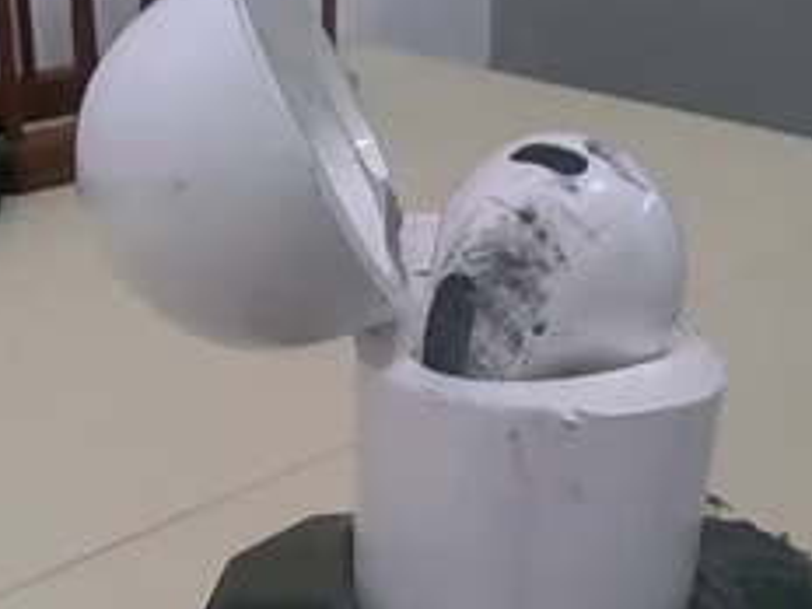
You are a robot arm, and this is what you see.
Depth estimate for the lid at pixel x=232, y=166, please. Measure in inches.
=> That's 2.8 in.
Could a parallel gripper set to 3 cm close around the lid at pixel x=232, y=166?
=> Yes
